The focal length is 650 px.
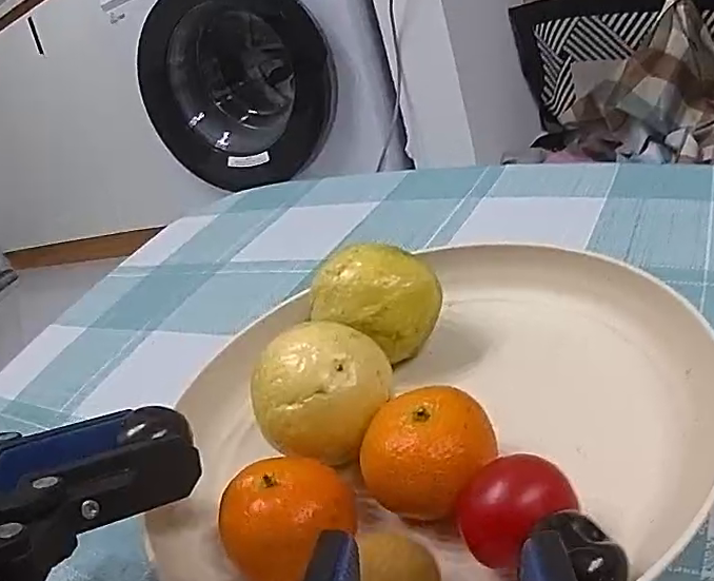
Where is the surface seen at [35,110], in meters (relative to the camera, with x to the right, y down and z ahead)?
(-0.957, -0.561, 1.701)

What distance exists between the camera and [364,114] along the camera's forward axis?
1190 mm

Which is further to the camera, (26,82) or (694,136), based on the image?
(26,82)

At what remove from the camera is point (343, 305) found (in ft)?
0.781

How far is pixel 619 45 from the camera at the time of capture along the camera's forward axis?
1.356m

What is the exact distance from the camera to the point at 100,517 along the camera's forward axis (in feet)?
0.502

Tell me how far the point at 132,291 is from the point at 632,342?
1.107 ft

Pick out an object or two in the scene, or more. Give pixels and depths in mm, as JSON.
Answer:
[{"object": "plate", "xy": [661, 343], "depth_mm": 207}]

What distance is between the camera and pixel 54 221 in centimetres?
196.8

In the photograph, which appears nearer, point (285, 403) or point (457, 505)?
point (457, 505)

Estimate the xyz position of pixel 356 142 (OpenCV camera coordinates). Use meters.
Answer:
(-0.005, -0.285, 1.225)

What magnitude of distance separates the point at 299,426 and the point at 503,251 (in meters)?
0.127

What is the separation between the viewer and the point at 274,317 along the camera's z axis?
27.9 centimetres

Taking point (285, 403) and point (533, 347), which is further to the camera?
point (533, 347)

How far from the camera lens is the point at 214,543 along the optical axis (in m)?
0.198

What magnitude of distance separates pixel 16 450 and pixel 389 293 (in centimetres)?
14.0

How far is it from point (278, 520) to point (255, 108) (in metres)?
1.353

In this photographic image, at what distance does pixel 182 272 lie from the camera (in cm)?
43.3
